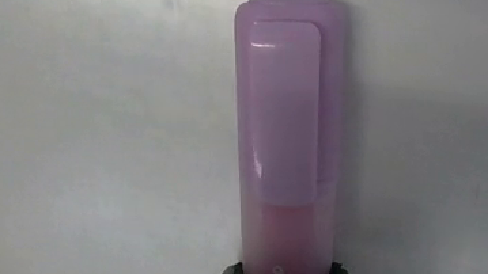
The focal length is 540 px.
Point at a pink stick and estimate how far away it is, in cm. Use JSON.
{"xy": [290, 175], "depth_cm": 12.6}
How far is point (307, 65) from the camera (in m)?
0.117
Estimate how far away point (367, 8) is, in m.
0.122
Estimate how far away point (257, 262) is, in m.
0.136
